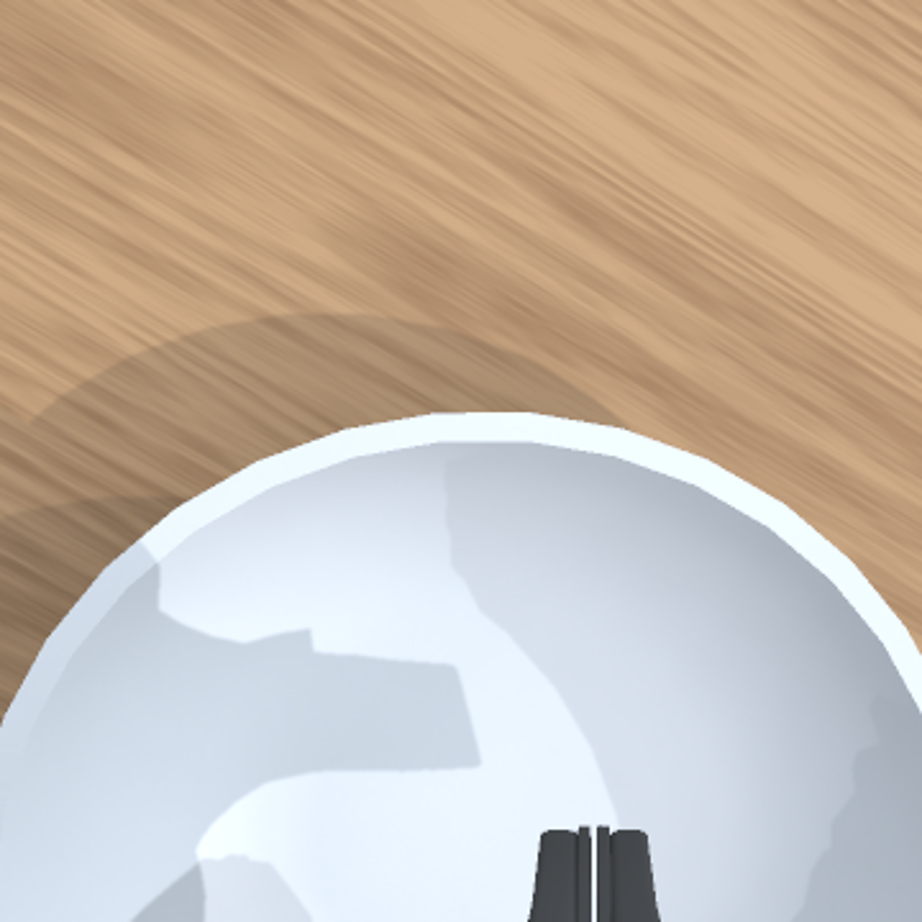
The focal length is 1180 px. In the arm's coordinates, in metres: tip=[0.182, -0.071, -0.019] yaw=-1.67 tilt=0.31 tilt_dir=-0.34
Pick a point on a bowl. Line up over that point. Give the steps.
Bowl: at (475, 700)
Where the gripper would land: (580, 782)
Error right in the picture: about -0.013 m
Error up in the picture: about 0.012 m
Picture right, in the arm's axes = (cos(yaw), sin(yaw)) = (cos(-1.67), sin(-1.67)) = (-0.099, -0.995)
Picture up, in the arm's axes = (-sin(yaw), cos(yaw)) = (0.995, -0.099)
Move = error right * picture right + error up * picture up = -0.013 * (-0.099, -0.995) + 0.012 * (0.995, -0.099) = (0.013, 0.012) m
New position = tip + move = (0.182, -0.071) + (0.013, 0.012) = (0.195, -0.059) m
Distance to move = sqrt(0.013^2 + 0.012^2) = 0.018 m
Lined up before the move (within 0.02 m)? 0.018 < 0.02, so yes
